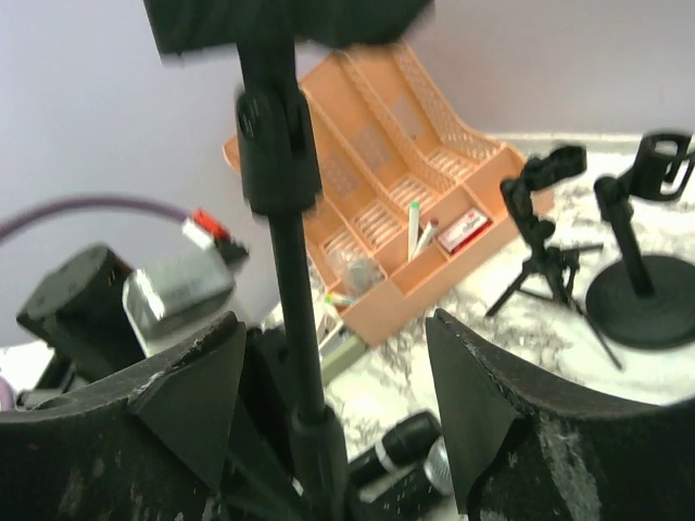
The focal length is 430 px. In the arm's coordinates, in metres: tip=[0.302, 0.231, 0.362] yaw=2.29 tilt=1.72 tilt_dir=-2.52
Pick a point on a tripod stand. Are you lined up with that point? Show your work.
Tripod stand: at (551, 263)
Where the gripper would land if lowered straight down: below the picture
Offset right in the picture ≈ 0.087 m
Offset up in the picture ≈ 0.220 m
Picture right, in the arm's axes = (cos(yaw), sin(yaw)) = (cos(2.29), sin(2.29)) = (-0.659, 0.752)
Picture up, in the arm's axes = (-sin(yaw), cos(yaw)) = (-0.752, -0.659)
Move = offset right × picture right + offset up × picture up = 0.087 × (-0.659, 0.752) + 0.220 × (-0.752, -0.659) = (-0.223, -0.080) m
New position = tip + move = (0.302, 0.231) + (-0.223, -0.080) = (0.079, 0.151) m
Distance to move = √((-0.223)² + (-0.080)²) = 0.237 m
Lined up (within 0.02 m)? 0.237 ≥ 0.02, so no
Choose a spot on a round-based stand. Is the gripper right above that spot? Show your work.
Round-based stand: at (655, 322)
Where the gripper would land if lowered straight down: below the picture
Offset right in the picture ≈ 0.147 m
Offset up in the picture ≈ 0.170 m
Picture right, in the arm's axes = (cos(yaw), sin(yaw)) = (cos(2.29), sin(2.29)) = (-0.659, 0.752)
Picture up, in the arm's axes = (-sin(yaw), cos(yaw)) = (-0.752, -0.659)
Move = offset right × picture right + offset up × picture up = 0.147 × (-0.659, 0.752) + 0.170 × (-0.752, -0.659) = (-0.225, -0.001) m
New position = tip + move = (0.302, 0.231) + (-0.225, -0.001) = (0.077, 0.230) m
Distance to move = √((-0.225)² + (-0.001)²) = 0.225 m
Lined up (within 0.02 m)? 0.225 ≥ 0.02, so no
